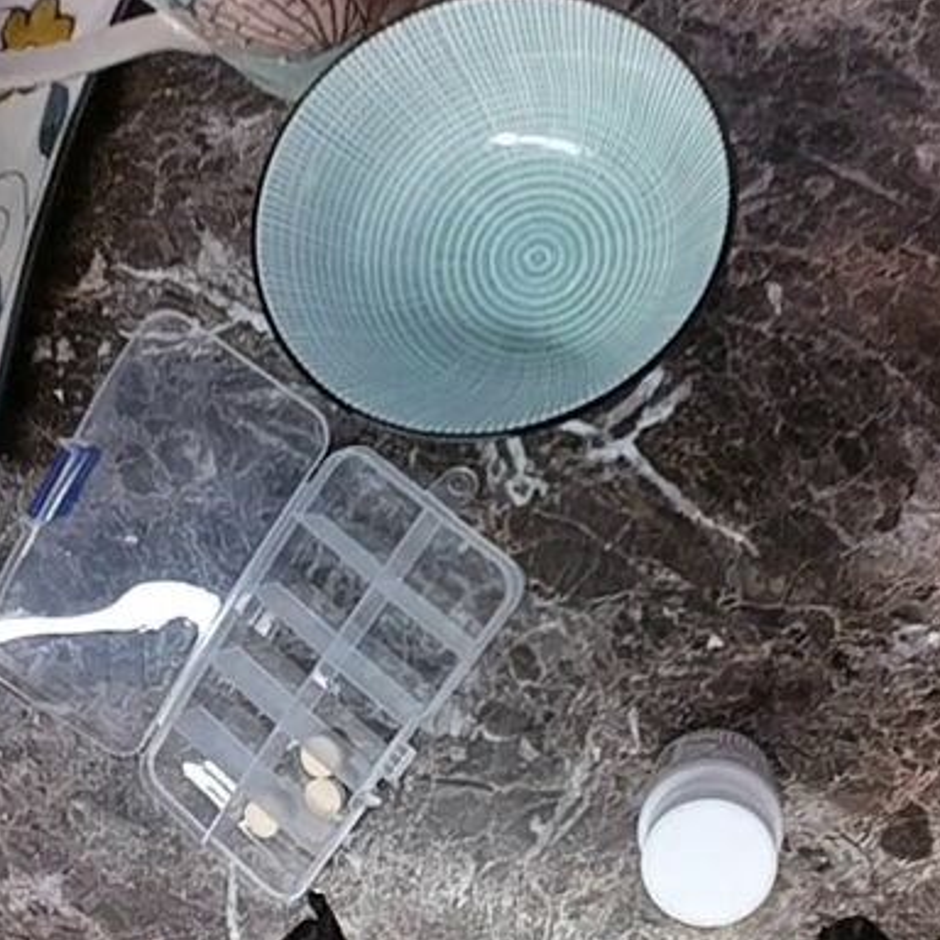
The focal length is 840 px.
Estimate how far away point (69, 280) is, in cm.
25.6
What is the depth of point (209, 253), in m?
0.247
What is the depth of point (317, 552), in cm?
23.8
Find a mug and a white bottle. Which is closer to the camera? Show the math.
Mug: at (277, 13), depth ≈ 18.5 cm
White bottle: at (708, 831), depth ≈ 16.2 cm
Comparison: 16.2 < 18.5
Closer to the camera: white bottle
